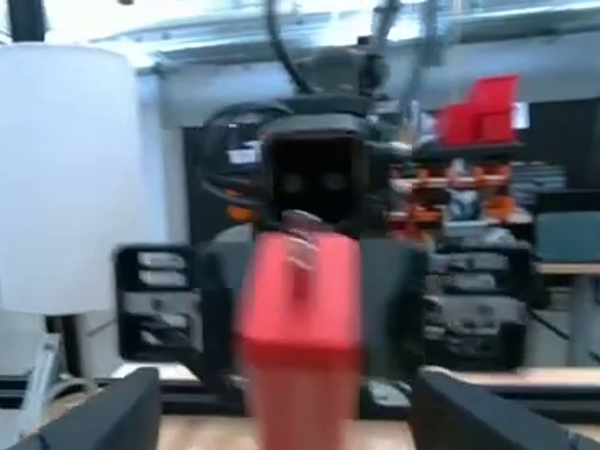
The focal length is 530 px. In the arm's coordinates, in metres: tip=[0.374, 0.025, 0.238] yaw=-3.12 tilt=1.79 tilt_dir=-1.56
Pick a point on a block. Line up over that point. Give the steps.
Block: at (303, 342)
Going straight down, the gripper lands: below the image
Offset right in the image ~ 0.006 m
Offset up in the image ~ 0.016 m
Image right, in the arm's axes = (cos(yaw), sin(yaw)) = (cos(-3.12), sin(-3.12)) = (-1.000, -0.022)
Image up, in the arm's axes = (-sin(yaw), cos(yaw)) = (0.022, -1.000)
Move = offset right * image right + offset up * image up = 0.006 * (-1.000, -0.022) + 0.016 * (0.022, -1.000) = (-0.006, -0.016) m
Target = tip + move = (0.374, 0.025) + (-0.006, -0.016) = (0.368, 0.009) m
Distance to move = sqrt((-0.006)**2 + (-0.016)**2) = 0.017 m
Lined up before moving (within 0.02 m)? 0.017 < 0.02, so yes
